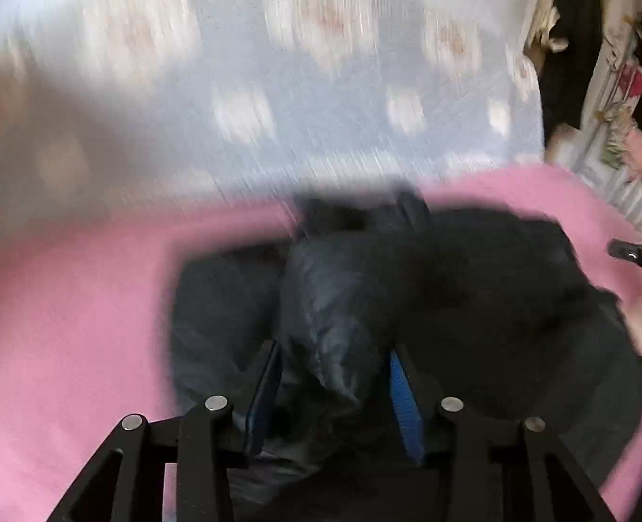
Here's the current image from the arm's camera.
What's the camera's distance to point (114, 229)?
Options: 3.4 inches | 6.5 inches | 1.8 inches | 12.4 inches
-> 12.4 inches
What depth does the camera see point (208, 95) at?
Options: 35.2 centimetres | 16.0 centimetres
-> 35.2 centimetres
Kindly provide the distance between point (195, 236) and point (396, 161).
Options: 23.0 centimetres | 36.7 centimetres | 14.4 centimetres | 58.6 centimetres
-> 36.7 centimetres
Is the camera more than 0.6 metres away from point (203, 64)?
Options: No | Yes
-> No
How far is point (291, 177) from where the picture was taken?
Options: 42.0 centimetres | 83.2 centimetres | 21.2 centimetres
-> 42.0 centimetres
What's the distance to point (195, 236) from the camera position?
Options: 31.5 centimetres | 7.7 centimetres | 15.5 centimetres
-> 31.5 centimetres
